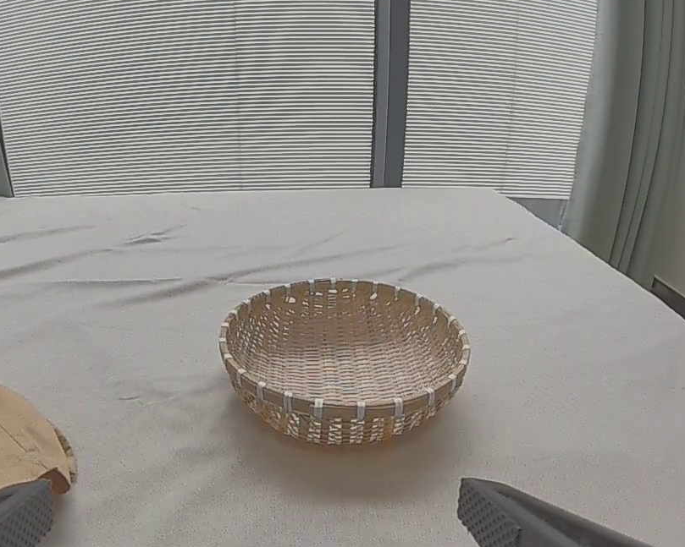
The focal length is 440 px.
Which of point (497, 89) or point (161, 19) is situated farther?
point (497, 89)

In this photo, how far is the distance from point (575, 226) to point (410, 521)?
1447 mm

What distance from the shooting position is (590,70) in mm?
1355

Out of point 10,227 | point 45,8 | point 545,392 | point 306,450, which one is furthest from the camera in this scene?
point 45,8

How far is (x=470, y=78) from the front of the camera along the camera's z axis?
1360 millimetres

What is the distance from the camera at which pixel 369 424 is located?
390 millimetres

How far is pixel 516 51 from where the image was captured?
4.390ft

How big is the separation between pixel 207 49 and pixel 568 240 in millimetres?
1203

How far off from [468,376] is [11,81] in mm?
1658

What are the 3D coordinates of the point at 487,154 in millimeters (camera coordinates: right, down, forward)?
(502, -401, 1472)

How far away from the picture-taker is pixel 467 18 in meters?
1.279

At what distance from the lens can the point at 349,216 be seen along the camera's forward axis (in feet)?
3.660

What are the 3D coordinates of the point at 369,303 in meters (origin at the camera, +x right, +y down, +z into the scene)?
(0.038, 0.040, 0.615)

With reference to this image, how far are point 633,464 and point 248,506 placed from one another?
395mm

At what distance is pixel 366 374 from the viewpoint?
0.540 meters

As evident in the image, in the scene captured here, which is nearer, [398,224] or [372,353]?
[372,353]

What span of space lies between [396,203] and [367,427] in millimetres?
930

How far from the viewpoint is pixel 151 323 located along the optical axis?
61.2 centimetres

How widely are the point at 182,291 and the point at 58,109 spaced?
107.4 cm

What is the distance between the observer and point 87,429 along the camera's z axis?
414mm

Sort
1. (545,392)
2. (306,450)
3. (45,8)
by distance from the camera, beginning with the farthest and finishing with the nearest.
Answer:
(45,8) → (545,392) → (306,450)

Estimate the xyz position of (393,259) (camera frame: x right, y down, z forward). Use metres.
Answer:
(0.101, -0.027, 0.876)
